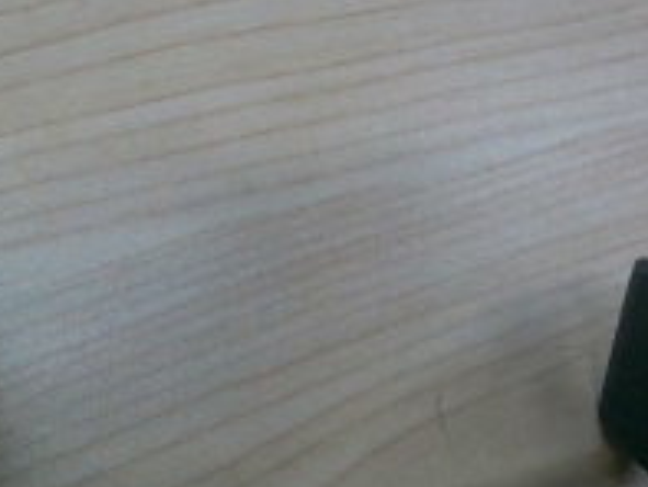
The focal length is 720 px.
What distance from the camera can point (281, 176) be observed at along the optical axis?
4.64 inches

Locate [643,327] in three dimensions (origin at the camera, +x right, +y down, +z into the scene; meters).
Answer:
(0.034, 0.009, 0.084)

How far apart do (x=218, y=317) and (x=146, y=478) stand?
0.025 metres

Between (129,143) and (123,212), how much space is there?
0.013m

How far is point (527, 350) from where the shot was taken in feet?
0.367

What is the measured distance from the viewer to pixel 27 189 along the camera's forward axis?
10.9 cm

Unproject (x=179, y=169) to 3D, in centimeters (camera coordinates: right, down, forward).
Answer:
(-2.4, -1.2, 11.5)

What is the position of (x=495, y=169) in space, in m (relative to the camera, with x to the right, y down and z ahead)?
(0.028, -0.012, 0.125)

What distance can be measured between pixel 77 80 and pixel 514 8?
0.082 m

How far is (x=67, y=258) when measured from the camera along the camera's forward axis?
10.6 centimetres

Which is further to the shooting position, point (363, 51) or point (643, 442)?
point (363, 51)

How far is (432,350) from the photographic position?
0.359 feet

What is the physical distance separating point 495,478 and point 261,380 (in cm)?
3.5

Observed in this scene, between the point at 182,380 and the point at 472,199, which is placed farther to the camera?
the point at 472,199

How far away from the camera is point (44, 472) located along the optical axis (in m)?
0.092

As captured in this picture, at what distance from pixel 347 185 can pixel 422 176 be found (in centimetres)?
1.3

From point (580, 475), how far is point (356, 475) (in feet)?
0.102

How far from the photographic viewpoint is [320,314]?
0.109m

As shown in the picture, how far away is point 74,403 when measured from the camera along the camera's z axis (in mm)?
97

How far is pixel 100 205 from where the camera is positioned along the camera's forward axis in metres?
0.110

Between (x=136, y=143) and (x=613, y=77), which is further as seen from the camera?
(x=613, y=77)
